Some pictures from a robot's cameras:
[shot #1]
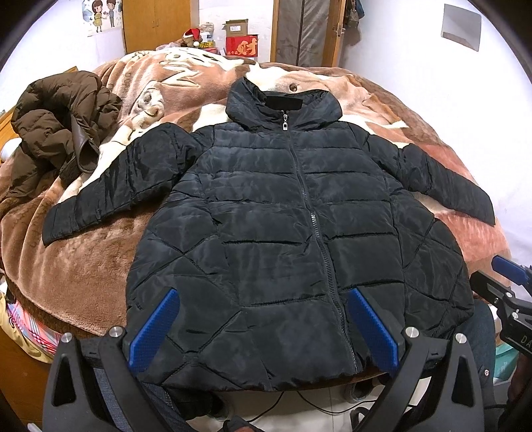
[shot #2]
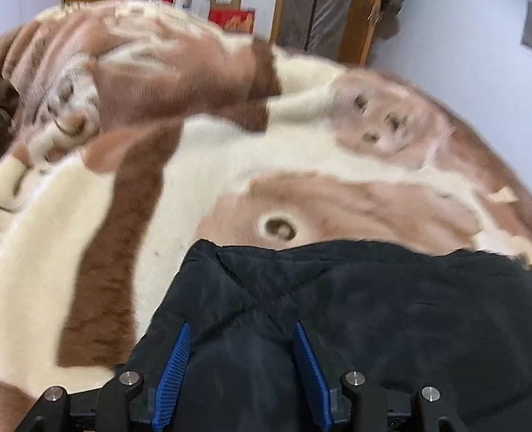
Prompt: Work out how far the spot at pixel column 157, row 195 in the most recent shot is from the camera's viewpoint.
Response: ~26.6 centimetres

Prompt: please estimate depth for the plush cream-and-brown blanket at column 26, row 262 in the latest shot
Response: ~17.0 centimetres

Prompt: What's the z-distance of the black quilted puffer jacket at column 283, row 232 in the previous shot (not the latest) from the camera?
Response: ~28.5 centimetres

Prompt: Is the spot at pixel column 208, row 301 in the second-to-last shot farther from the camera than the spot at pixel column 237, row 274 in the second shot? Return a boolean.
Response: true

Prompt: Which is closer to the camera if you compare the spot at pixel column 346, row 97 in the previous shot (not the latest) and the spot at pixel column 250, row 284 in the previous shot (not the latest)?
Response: the spot at pixel column 250, row 284 in the previous shot (not the latest)

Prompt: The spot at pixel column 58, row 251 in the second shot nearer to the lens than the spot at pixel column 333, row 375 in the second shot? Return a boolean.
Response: false

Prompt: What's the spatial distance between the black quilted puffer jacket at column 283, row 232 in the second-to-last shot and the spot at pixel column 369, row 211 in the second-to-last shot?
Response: ~15.8 centimetres

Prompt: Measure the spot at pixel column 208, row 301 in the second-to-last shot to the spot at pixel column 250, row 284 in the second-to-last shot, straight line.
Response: ~5.4 centimetres

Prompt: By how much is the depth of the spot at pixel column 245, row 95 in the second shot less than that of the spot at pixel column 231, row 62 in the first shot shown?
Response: 30.2 centimetres

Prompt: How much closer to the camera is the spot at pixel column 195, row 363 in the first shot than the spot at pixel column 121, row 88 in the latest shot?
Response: 18.1 centimetres

